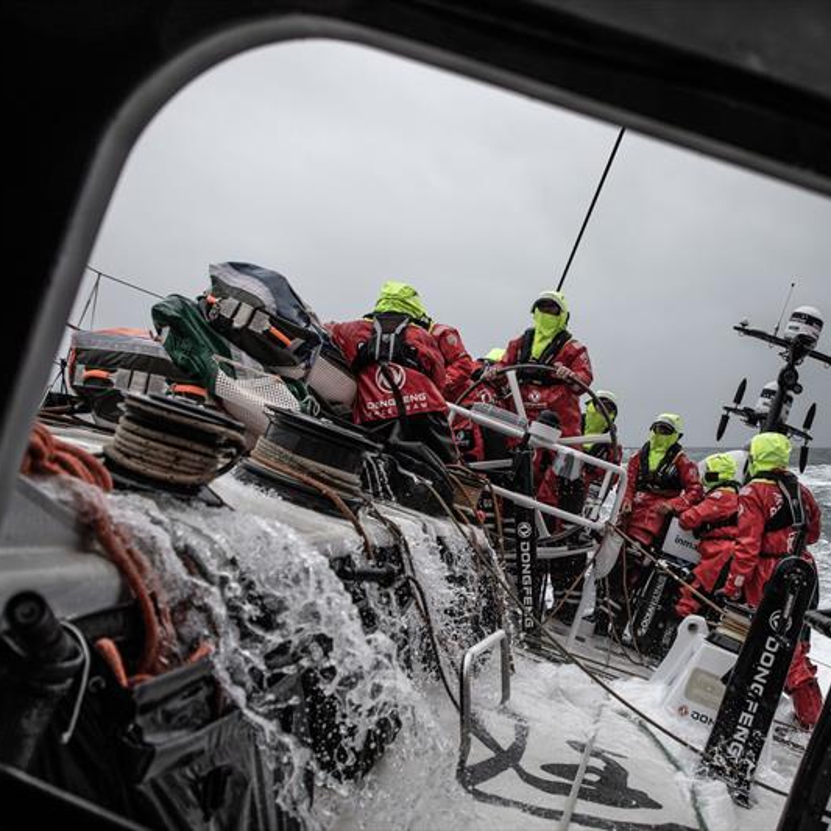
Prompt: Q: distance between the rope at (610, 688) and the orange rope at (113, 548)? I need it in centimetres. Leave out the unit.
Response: 217.2

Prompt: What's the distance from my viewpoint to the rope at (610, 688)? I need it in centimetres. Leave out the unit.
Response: 427.3

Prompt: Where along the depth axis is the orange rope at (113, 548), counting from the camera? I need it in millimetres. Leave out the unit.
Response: 2622

